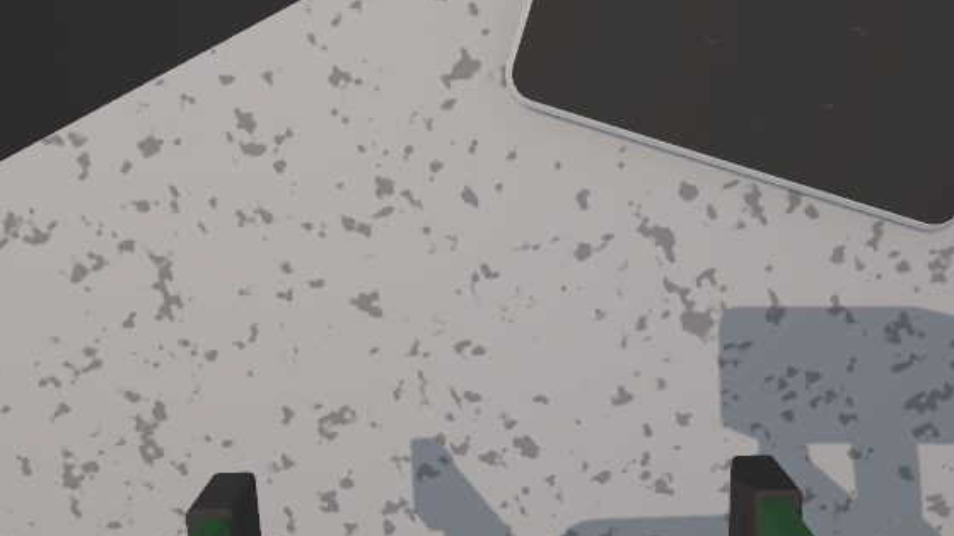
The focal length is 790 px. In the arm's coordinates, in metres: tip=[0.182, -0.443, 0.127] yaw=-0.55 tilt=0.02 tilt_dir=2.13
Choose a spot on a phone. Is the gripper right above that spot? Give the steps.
Phone: pixel (767, 46)
Going straight down, the gripper lands at: (496, 360)
Error right in the image ≈ 0.086 m
Error up in the image ≈ 0.099 m
Image right, in the arm's axes = (cos(yaw), sin(yaw)) = (cos(-0.55), sin(-0.55)) = (0.853, -0.523)
Image up, in the arm's axes = (-sin(yaw), cos(yaw)) = (0.523, 0.853)
Move = error right × image right + error up × image up = 0.086 × (0.853, -0.523) + 0.099 × (0.523, 0.853) = (0.125, 0.039) m
Goal = tip + move = (0.182, -0.443) + (0.125, 0.039) = (0.307, -0.404) m
Distance to move = √(0.125² + 0.039²) = 0.131 m
Lined up (within 0.02 m)? 0.131 ≥ 0.02, so no
